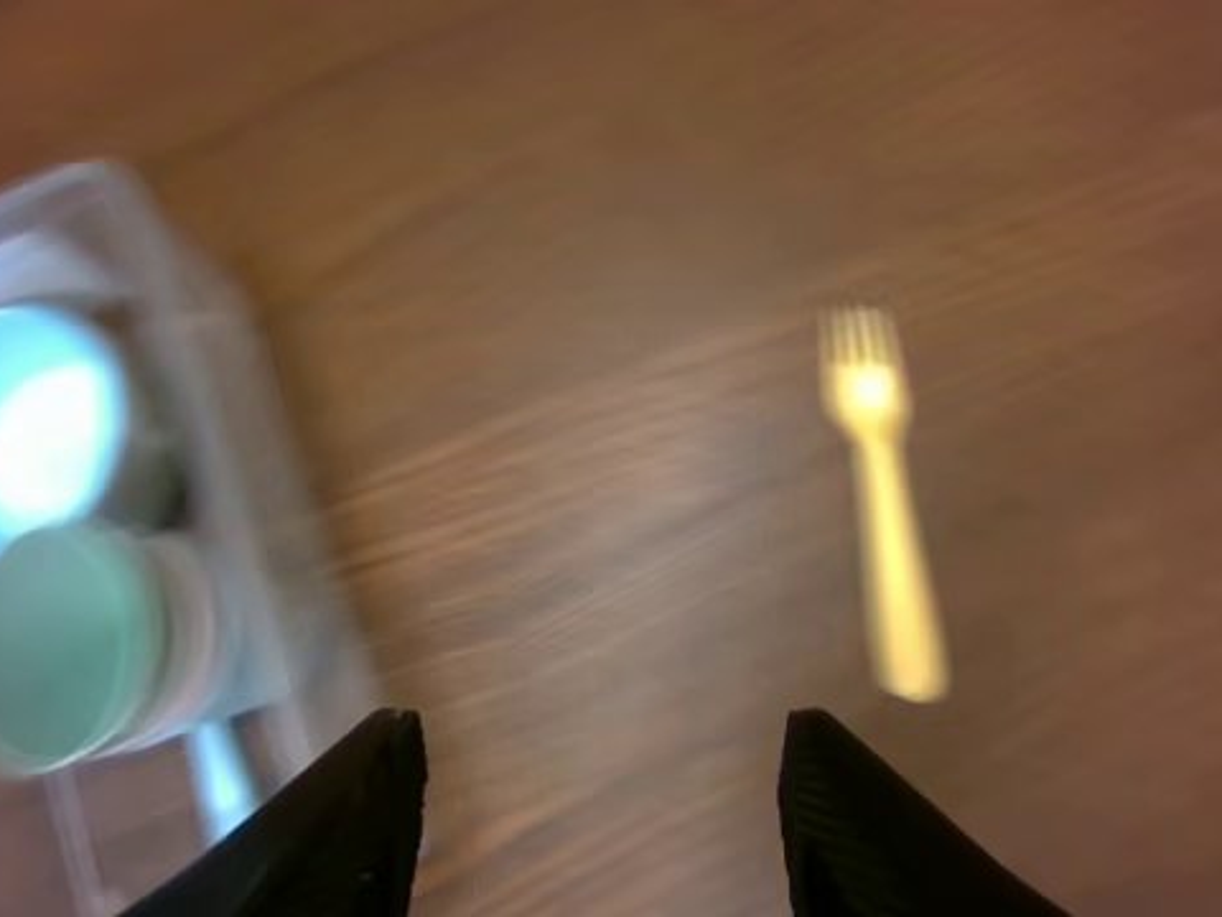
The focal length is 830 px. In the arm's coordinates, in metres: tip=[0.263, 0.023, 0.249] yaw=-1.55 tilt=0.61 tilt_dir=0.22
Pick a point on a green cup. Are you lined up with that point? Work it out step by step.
Green cup: at (47, 638)
Where the gripper would land if lowered vertically: (676, 642)
Gap right in the picture ≈ -0.201 m
Gap up in the picture ≈ 0.004 m
Picture right, in the arm's axes = (cos(yaw), sin(yaw)) = (cos(-1.55), sin(-1.55)) = (0.021, -1.000)
Picture up, in the arm's axes = (-sin(yaw), cos(yaw)) = (1.000, 0.021)
Move = gap right × picture right + gap up × picture up = -0.201 × (0.021, -1.000) + 0.004 × (1.000, 0.021) = (0.000, 0.201) m
Goal = tip + move = (0.263, 0.023) + (0.000, 0.201) = (0.263, 0.224) m
Distance to move = √(0.000² + 0.201²) = 0.201 m
Lined up (within 0.02 m)? 0.201 ≥ 0.02, so no
